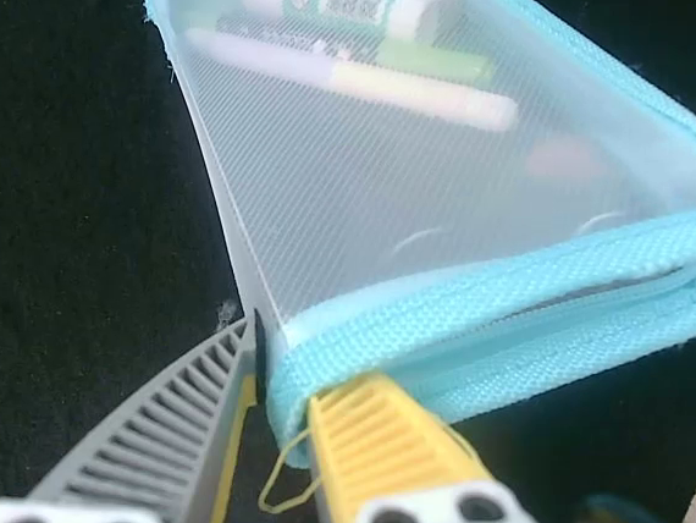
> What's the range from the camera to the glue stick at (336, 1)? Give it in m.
Looks like 0.240m.
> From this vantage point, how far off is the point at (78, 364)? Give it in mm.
Looks like 255mm.
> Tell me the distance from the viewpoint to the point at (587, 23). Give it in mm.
Maybe 262mm.
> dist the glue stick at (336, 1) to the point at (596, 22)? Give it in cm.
My estimate is 12.2cm.
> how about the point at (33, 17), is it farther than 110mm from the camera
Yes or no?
yes
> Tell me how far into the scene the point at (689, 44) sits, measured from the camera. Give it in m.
The point at (689, 44) sits about 0.263m away.
